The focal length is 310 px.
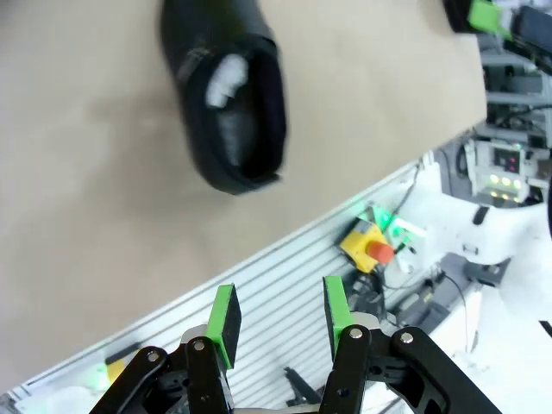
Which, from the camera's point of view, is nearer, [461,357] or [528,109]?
[461,357]

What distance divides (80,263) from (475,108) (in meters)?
0.723

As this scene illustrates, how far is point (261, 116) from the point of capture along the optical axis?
0.261 meters

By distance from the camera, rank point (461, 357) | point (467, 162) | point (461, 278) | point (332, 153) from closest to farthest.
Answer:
point (332, 153) → point (461, 357) → point (467, 162) → point (461, 278)

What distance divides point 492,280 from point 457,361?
6.130ft

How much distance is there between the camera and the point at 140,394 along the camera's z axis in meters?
0.081

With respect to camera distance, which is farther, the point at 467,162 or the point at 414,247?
the point at 467,162

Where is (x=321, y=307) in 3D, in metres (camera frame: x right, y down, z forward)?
(0.095, 0.204, 0.645)

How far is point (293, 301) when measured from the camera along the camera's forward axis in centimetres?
60.3

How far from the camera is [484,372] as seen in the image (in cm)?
80.2

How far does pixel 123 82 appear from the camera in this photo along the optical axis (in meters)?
0.252

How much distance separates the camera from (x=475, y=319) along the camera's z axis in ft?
2.900

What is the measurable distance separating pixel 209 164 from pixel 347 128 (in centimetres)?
21.3

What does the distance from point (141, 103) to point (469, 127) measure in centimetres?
59.5

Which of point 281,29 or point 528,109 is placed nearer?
point 281,29

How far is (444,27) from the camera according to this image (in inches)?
17.35

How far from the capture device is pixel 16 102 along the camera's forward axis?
20.4cm

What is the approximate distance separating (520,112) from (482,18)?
2.258 metres

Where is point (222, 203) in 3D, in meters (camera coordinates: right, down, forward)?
(-0.059, -0.009, 0.333)

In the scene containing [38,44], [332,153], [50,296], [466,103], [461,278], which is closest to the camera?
[38,44]

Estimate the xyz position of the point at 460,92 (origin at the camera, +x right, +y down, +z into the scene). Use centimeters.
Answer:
(35.2, -22.8, 50.0)

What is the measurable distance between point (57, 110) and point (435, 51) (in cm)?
54.9

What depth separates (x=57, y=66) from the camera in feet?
0.708
